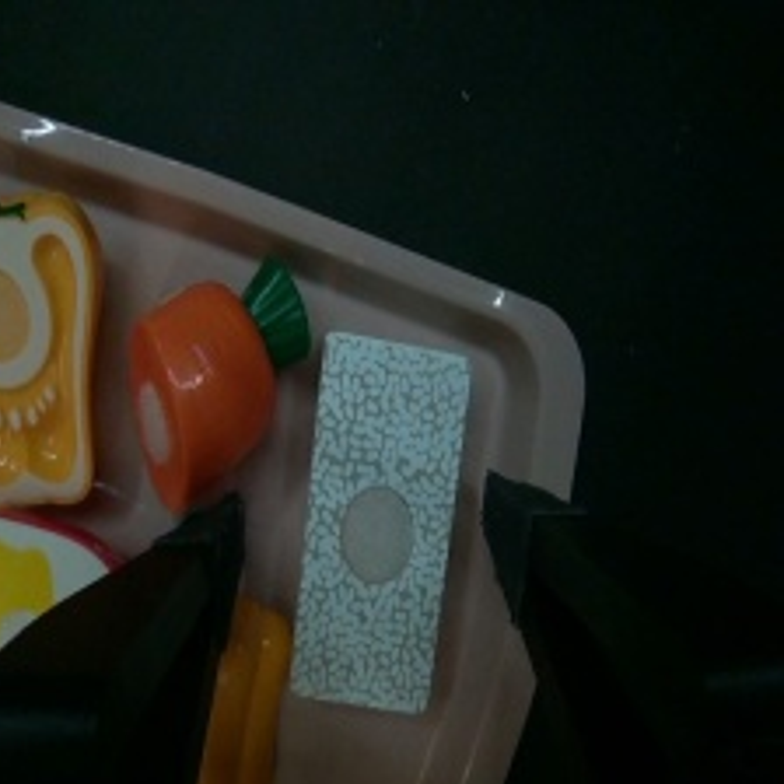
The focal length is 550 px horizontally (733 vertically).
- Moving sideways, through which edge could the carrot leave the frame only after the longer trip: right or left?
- Right
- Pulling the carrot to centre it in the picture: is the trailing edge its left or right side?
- Left
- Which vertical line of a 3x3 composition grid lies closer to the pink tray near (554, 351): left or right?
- Right
